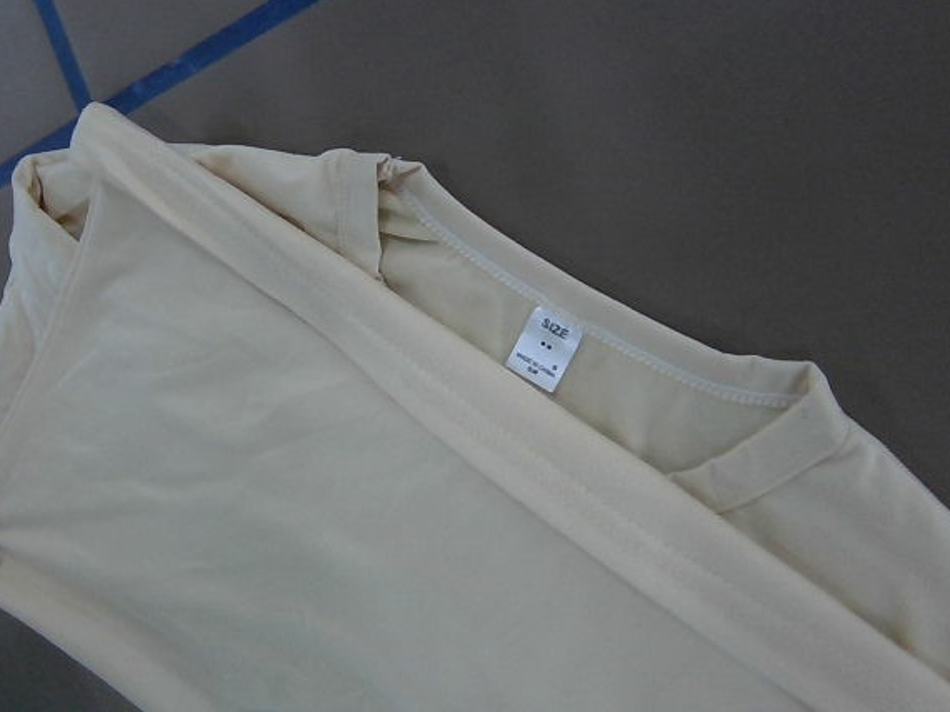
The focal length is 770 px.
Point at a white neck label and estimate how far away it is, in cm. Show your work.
Location: (539, 357)
Edge pixels: (528, 379), (561, 317)
Size in the image = √((561 − 528)² + (379 − 317)²) = 70 px
Real size ≈ 2.6 cm
Distance from the camera = focal length × real size ÷ size in the image = 770 × 2.6 ÷ 70 = 28.6 cm
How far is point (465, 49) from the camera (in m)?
0.274
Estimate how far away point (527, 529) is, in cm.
28.5
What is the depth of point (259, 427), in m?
0.324
